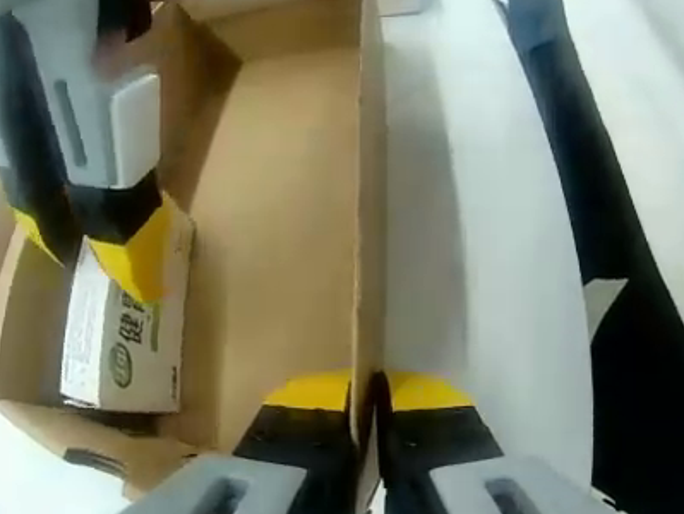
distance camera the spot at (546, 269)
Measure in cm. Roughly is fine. about 16cm
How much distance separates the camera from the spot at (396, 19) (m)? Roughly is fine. about 0.26m
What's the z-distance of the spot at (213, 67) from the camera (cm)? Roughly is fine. about 26cm
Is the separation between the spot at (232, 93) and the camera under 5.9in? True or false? false
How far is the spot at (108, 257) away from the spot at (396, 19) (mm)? about 282mm
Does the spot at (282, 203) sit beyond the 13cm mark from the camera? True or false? true
